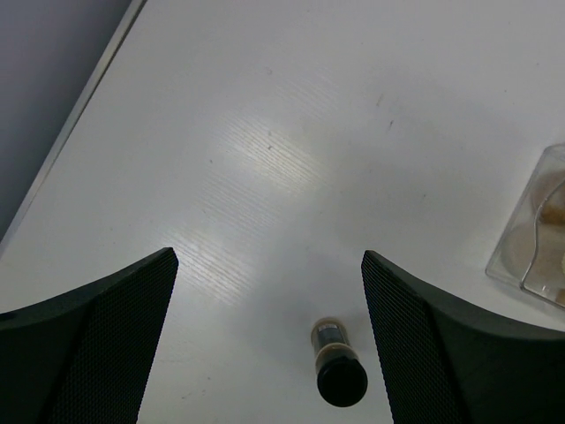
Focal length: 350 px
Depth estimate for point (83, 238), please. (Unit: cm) 37.9
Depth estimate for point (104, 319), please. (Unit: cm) 9.3
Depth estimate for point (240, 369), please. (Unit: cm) 37.8
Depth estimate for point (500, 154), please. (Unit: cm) 36.5
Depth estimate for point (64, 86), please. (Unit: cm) 38.0
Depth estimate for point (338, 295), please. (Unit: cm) 37.3
